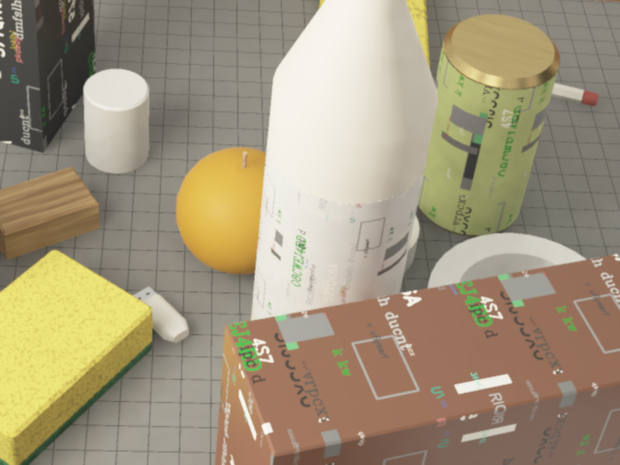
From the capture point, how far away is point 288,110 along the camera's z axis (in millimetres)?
629

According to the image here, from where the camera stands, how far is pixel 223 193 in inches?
30.28

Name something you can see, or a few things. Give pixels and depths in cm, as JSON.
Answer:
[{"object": "can", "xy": [486, 122], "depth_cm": 78.6}, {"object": "plug", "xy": [164, 317], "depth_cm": 77.2}]

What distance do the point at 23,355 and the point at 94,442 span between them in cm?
5.7

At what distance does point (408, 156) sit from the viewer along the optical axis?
638mm

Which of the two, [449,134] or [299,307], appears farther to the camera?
[449,134]

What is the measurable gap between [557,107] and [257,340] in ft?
1.63

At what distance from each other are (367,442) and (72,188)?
385 mm

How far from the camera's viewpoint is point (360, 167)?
0.63 m

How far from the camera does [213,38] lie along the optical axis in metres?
0.97

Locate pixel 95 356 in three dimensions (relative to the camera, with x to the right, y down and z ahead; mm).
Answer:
(-109, 63, 718)

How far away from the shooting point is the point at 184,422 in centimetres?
73.5

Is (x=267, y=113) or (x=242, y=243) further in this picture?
(x=267, y=113)

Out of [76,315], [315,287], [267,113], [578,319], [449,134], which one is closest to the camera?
[578,319]

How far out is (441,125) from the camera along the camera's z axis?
80.8cm

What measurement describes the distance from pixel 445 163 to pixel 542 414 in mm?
332

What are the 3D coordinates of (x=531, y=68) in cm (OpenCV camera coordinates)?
(12.2, -9.0, 77.6)

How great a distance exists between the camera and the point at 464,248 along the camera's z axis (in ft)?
2.66
